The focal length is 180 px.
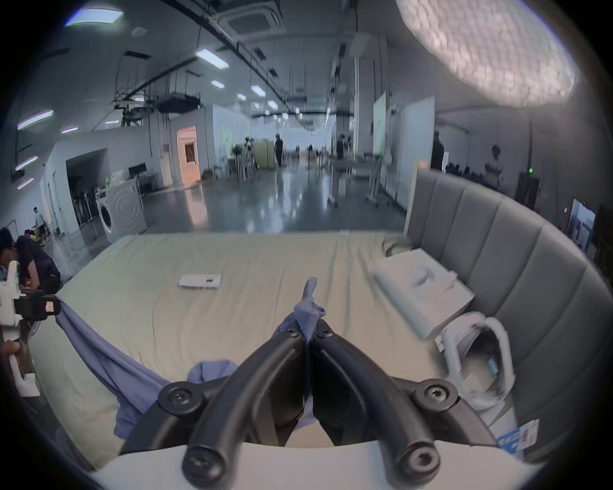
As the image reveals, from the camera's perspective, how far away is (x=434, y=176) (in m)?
0.600

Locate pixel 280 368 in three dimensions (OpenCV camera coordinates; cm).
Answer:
(-1.1, 5.0, 6.3)

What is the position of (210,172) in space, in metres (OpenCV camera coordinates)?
(-3.641, -2.777, 5.952)

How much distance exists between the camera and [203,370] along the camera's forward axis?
0.301 m

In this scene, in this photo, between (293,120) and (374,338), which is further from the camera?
(293,120)

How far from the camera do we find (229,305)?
484 millimetres

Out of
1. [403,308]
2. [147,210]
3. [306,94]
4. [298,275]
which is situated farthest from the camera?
[306,94]

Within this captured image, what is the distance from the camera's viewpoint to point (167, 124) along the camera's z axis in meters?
4.771

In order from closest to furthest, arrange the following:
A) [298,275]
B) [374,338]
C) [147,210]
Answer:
[374,338]
[298,275]
[147,210]

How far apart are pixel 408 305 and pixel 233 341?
462mm

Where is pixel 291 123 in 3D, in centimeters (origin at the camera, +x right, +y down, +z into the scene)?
(-53.4, -451.9, 578.7)

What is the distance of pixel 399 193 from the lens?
10.022ft

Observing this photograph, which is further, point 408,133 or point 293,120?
point 293,120

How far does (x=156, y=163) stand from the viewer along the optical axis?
16.374 ft

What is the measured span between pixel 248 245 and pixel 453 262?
0.835 metres

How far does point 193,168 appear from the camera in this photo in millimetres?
5835

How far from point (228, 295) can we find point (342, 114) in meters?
7.203

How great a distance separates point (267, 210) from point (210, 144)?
16.799ft

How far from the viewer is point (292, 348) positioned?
0.075 metres

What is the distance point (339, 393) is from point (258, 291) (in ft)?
1.696

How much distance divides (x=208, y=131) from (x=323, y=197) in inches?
218.34

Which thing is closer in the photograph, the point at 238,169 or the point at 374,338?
the point at 374,338

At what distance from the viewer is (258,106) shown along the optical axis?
549.9cm
